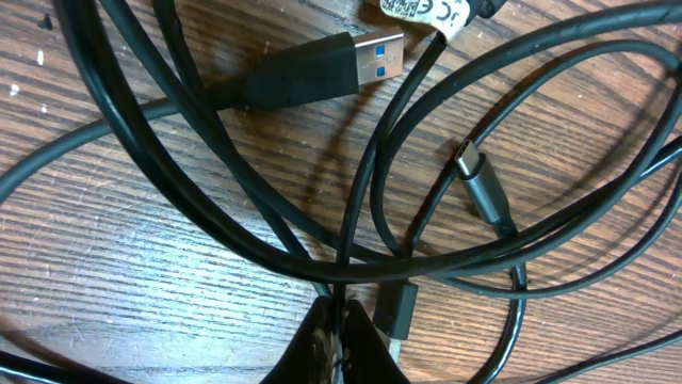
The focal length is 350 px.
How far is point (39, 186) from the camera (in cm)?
9.4
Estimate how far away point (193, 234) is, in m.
0.11
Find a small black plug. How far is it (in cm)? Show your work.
Location: (396, 307)
Opposite edges: (375, 304), (413, 312)
Span in the image = √((413 - 375)² + (312 - 304)²) = 39 px
Actual span ≈ 1.3 cm
Depth = focal length × actual span / span in the image = 350 × 1.3 / 39 = 11.7 cm
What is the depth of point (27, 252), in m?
0.10
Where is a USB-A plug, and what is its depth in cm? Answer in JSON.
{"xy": [319, 65], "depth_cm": 8.5}
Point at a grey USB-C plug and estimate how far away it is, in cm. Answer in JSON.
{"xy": [482, 184], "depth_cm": 10.3}
